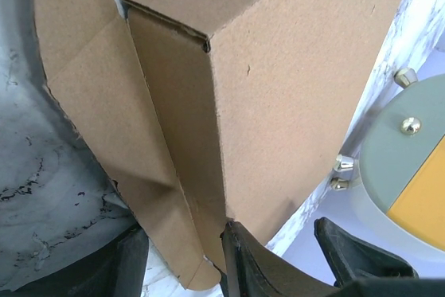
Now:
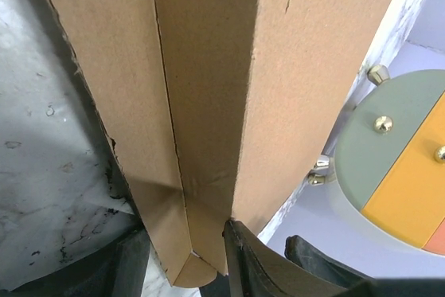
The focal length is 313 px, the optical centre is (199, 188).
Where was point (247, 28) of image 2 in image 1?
moved
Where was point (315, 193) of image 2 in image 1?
[338, 199]
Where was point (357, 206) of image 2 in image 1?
[382, 208]
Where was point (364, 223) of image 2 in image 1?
[390, 226]
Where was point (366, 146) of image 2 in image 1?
[392, 147]
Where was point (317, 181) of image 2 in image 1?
[340, 185]
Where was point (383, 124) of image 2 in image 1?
[410, 126]
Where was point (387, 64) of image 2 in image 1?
[415, 68]
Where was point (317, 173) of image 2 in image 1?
[340, 177]
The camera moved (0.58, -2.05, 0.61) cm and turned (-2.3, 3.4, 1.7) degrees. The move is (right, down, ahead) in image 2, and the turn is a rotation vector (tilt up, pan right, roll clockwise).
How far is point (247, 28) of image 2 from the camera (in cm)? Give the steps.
In image 1: it moved, so can't triangulate
Depth by eye: about 6.9 cm
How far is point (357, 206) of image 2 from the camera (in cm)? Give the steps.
In image 1: (382, 208)
Lens distortion: small
Corrected for the turn = (382, 208) rotated by (2.3, -3.4, -1.7) degrees = (358, 190)
Disparity in y = 190 - 206 = -16 px
Pixels from centre = 190 - 188 = 2 px
Depth = (focal length * move down - pixels from centre * move ahead) / disparity = (313 * (-2.05) - 2 * 0.61) / (-16) = (-641.65 - 1.22) / (-16) = -642.87 / (-16) = 40.2 cm
